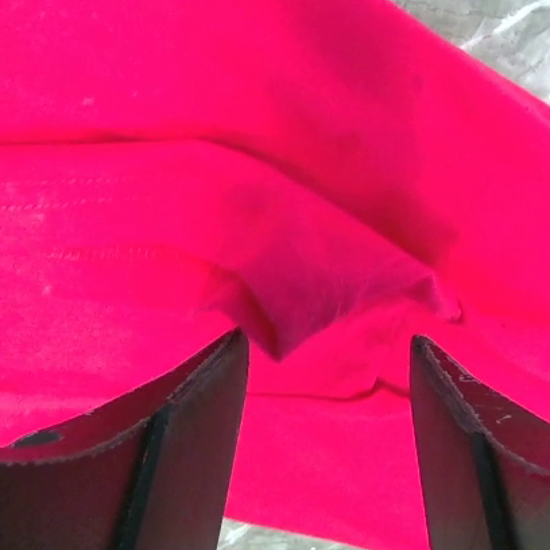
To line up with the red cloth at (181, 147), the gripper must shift left.
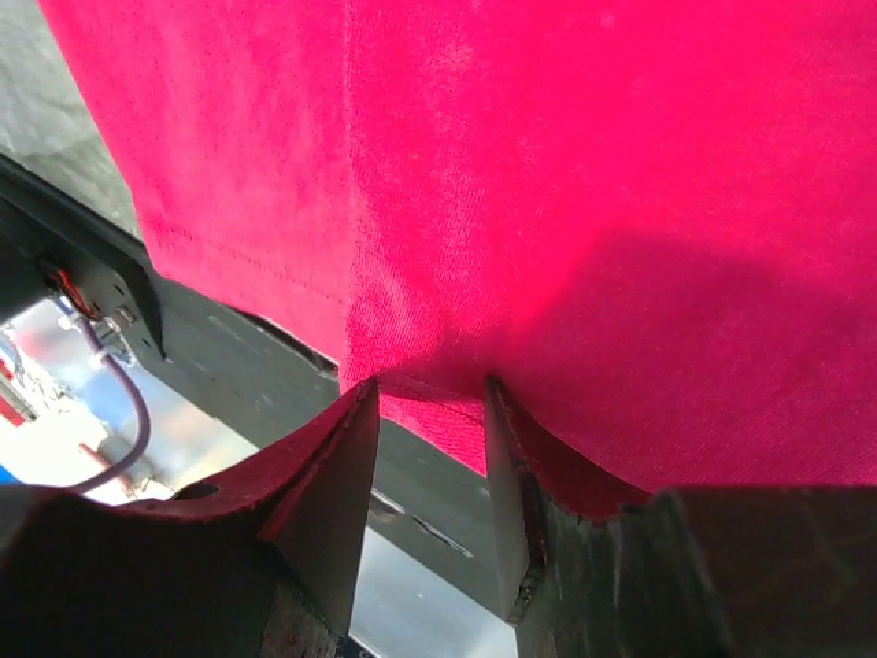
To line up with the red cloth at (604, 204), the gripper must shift right.
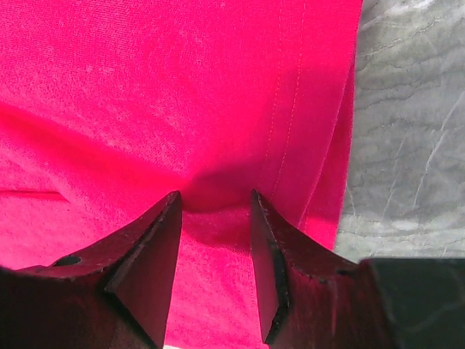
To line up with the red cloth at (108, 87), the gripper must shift left.
